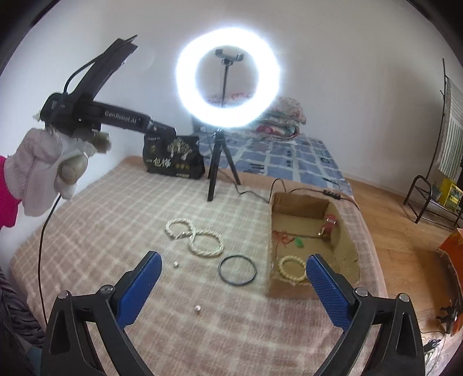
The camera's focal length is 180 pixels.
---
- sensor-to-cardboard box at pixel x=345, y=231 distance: 32.9 centimeters
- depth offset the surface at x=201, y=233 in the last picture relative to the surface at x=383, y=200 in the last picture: -84.3 centimeters
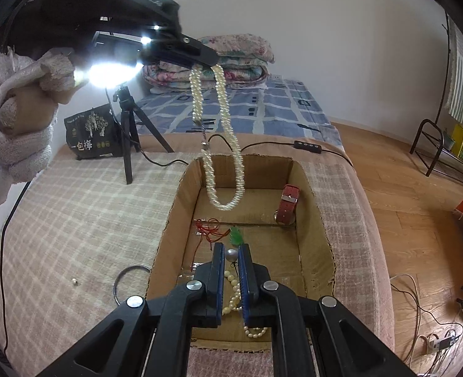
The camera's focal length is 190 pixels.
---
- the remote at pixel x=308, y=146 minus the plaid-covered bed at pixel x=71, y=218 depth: 13.2 centimeters
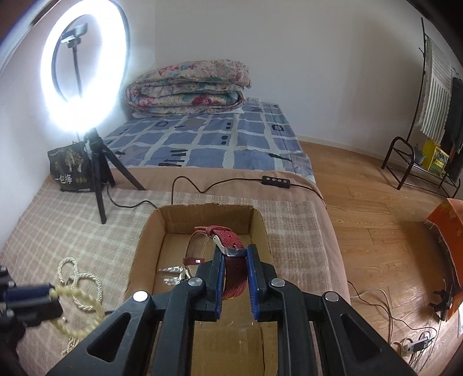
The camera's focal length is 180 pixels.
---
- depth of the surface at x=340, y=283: 24.3 centimeters
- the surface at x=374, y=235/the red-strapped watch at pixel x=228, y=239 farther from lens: the surface at x=374, y=235
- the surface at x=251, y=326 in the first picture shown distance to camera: 22.7 centimeters
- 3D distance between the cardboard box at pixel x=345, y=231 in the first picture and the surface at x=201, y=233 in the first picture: 32.3 centimeters
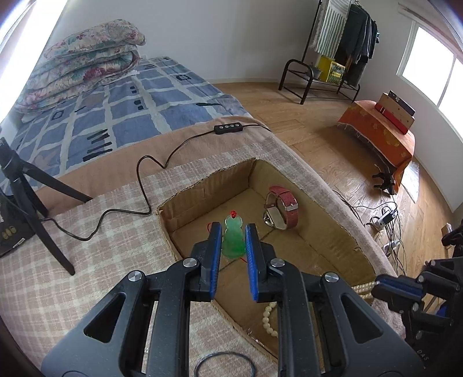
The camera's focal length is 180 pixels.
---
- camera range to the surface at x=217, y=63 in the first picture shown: 127.9 centimeters
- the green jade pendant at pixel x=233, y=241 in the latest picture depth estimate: 11.7 centimeters
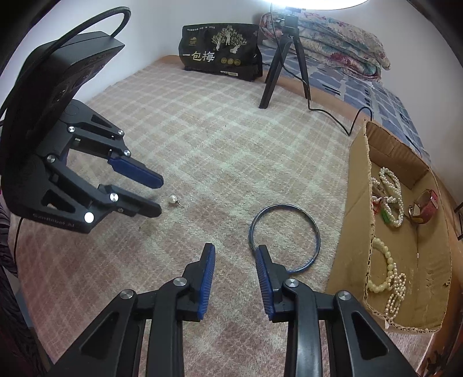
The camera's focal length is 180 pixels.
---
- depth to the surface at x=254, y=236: 16.2 centimeters
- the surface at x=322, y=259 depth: 15.0 centimeters
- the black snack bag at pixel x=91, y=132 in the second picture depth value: 41.5 centimeters
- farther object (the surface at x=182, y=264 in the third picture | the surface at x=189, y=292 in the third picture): the surface at x=182, y=264 in the third picture
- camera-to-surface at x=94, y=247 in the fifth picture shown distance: 14.7 centimeters
